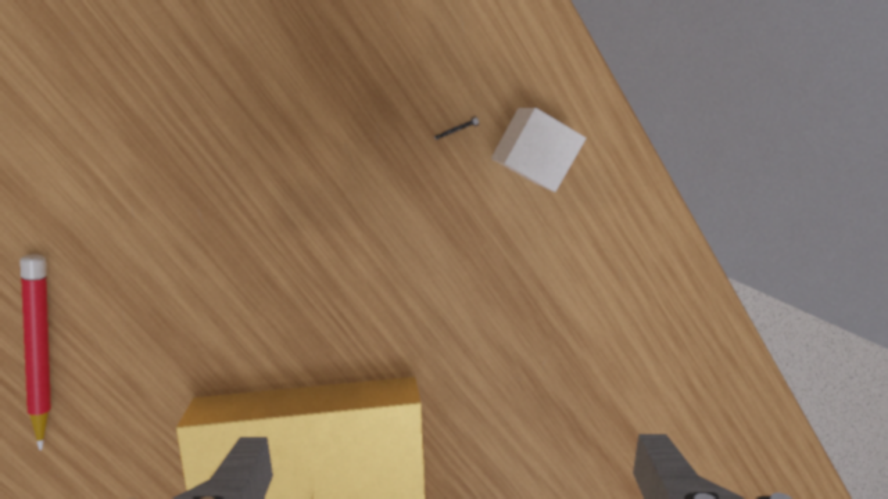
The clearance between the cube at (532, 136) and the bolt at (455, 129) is 14 mm.
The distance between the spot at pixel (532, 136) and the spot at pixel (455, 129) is 40 mm.
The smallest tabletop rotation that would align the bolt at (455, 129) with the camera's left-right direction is 22 degrees.
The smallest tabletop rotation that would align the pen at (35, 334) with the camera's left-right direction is 83 degrees.
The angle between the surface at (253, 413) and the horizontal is 88 degrees.
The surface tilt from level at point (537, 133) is 0 degrees.
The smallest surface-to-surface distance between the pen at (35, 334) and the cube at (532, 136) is 216 mm.
